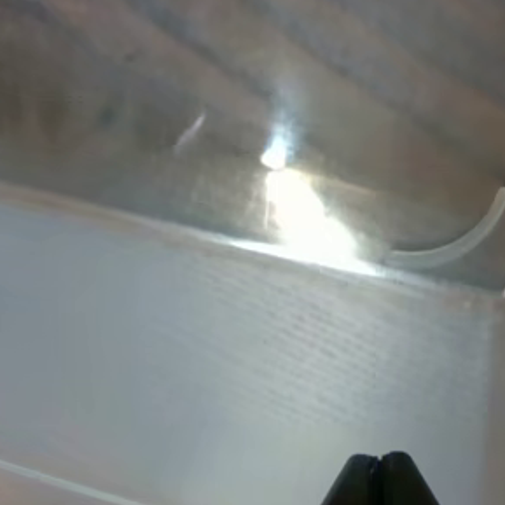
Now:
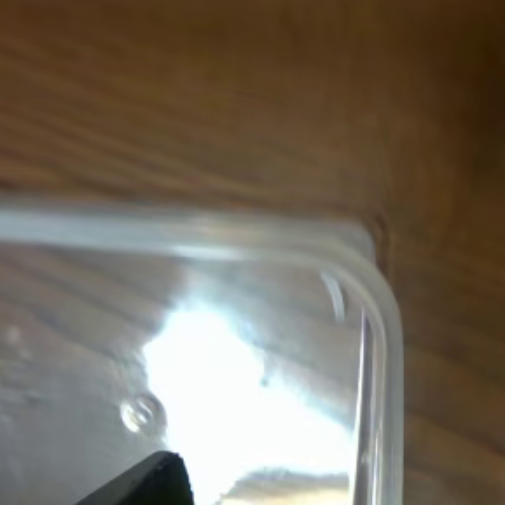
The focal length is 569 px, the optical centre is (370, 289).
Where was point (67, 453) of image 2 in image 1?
[141, 193]
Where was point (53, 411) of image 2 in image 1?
[124, 131]
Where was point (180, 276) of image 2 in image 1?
out of view
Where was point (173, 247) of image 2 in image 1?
out of view
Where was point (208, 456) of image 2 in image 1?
[328, 224]
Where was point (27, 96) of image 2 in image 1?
out of view
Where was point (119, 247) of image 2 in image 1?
out of view
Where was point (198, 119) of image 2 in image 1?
out of view
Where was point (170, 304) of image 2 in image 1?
out of view
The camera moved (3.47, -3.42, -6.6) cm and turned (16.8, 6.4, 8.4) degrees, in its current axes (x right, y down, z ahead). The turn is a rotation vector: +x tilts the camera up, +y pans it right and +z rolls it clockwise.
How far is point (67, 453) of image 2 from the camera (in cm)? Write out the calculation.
Match in image 1: (141, 193)
Lens distortion: small
Corrected for the turn = (141, 193) rotated by (-16.8, -6.4, -8.4) degrees = (63, 402)
Disparity in y = 402 - 453 = -51 px
Pixels from centre = 402 - 289 = 113 px
Depth = (focal length * move down - pixels from centre * move ahead) / disparity = (569 * (-3.42) - 113 * (-6.6)) / (-51) = (-1945.98 - (-745.8)) / (-51) = -1200.18 / (-51) = 23.5 cm
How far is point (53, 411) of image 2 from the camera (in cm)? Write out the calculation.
Match in image 1: (124, 131)
Lens distortion: small
Corrected for the turn = (124, 131) rotated by (-16.8, -6.4, -8.4) degrees = (44, 340)
Disparity in y = 340 - 411 = -71 px
Pixels from centre = 340 - 289 = 51 px
Depth = (focal length * move down - pixels from centre * move ahead) / disparity = (569 * (-3.42) - 51 * (-6.6)) / (-71) = (-1945.98 - (-336.6)) / (-71) = -1609.38 / (-71) = 22.7 cm
